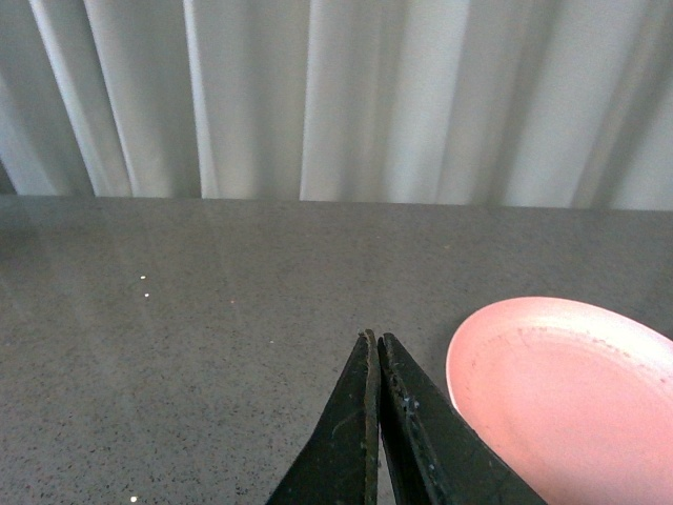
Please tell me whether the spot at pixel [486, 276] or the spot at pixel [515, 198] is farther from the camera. the spot at pixel [515, 198]
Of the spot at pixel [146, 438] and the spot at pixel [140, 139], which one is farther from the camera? the spot at pixel [140, 139]
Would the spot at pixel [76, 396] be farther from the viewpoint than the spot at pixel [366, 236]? no
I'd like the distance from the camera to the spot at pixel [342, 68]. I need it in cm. 54.7 centimeters
